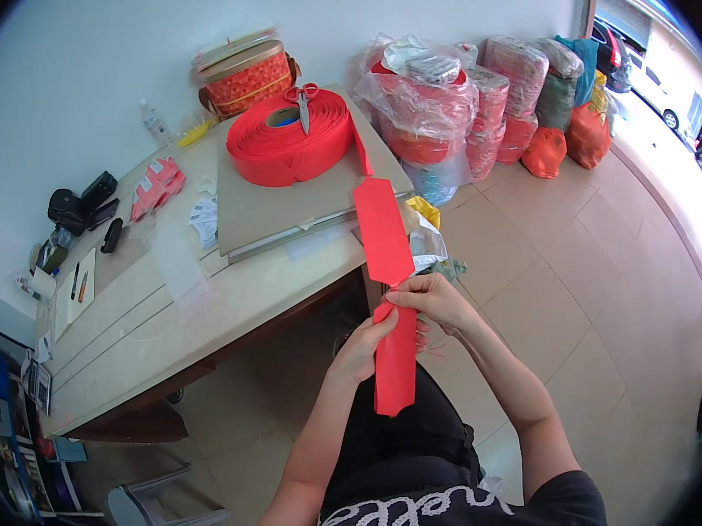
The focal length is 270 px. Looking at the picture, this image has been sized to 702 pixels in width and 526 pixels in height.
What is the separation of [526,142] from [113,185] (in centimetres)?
215.8

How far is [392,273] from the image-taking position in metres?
0.358

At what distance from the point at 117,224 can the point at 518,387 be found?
3.140 feet

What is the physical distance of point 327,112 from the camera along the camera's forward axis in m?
0.457

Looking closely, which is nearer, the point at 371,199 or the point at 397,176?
the point at 371,199

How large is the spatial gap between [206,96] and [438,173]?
89.2 centimetres

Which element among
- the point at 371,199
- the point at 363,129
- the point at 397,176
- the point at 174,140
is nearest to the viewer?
the point at 371,199

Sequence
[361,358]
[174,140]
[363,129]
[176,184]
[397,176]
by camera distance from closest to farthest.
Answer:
1. [361,358]
2. [397,176]
3. [363,129]
4. [176,184]
5. [174,140]

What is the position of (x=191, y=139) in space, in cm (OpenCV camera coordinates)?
(-49.4, -38.8, 66.7)

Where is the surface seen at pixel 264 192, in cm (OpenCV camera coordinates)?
(-15.6, -12.8, 45.8)

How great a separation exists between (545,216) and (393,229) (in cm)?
143.1

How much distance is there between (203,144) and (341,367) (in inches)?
28.55

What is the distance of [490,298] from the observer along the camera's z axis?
3.790 ft

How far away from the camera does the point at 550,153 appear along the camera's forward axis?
1.338 metres

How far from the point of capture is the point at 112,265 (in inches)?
19.24

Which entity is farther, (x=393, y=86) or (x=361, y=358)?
(x=393, y=86)

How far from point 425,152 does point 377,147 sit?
0.556 metres

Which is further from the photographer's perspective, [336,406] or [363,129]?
[363,129]

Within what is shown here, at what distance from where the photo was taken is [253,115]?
1.597 feet

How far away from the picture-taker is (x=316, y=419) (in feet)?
1.070

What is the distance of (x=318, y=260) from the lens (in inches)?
16.89

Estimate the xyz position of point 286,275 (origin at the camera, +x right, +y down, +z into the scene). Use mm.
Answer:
(-102, 19, 422)

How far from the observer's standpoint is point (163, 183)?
1.897 ft
